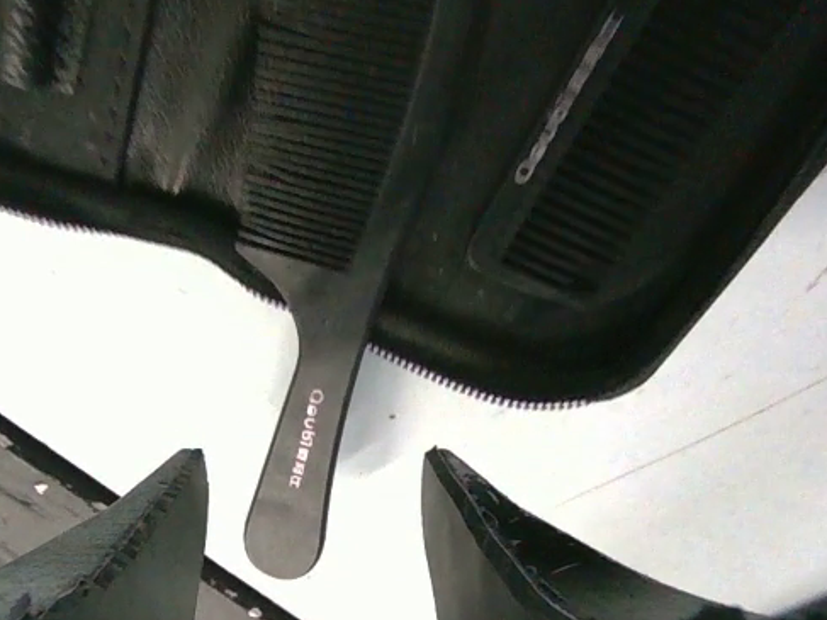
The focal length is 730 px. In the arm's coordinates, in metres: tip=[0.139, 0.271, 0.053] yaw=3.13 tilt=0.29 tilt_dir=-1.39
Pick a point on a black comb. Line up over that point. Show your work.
Black comb: pixel (313, 428)
Going straight down, the gripper lands at: (319, 404)
Error right in the picture ≈ -0.001 m
Error up in the picture ≈ -0.007 m
Picture right, in the arm's axes = (cos(yaw), sin(yaw)) = (cos(3.13), sin(3.13)) = (-1.000, 0.012)
Picture up, in the arm's axes = (-sin(yaw), cos(yaw)) = (-0.012, -1.000)
Move = error right × picture right + error up × picture up = -0.001 × (-1.000, 0.012) + (-0.007) × (-0.012, -1.000) = (0.001, 0.007) m
Goal = tip + move = (0.139, 0.271) + (0.001, 0.007) = (0.140, 0.278) m
Length of the move = √(0.001² + 0.007²) = 0.007 m
Lined up before moving (within 0.02 m)? 0.007 < 0.02, so yes
